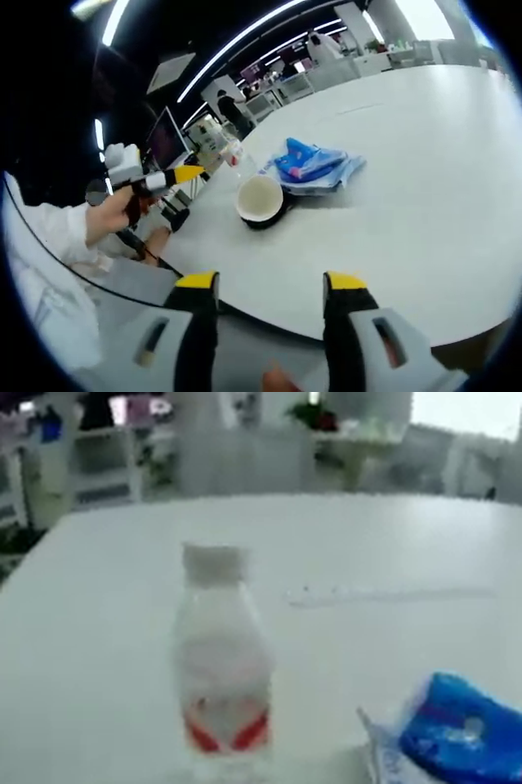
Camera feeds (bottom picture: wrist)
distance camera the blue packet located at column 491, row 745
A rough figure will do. roughly 0.25 metres
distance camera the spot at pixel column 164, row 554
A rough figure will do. roughly 0.69 metres
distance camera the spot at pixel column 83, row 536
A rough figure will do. roughly 0.82 metres
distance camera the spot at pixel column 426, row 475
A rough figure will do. roughly 2.99 metres
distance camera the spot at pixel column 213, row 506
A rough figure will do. roughly 0.97 metres
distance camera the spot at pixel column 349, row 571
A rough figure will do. roughly 0.61 metres
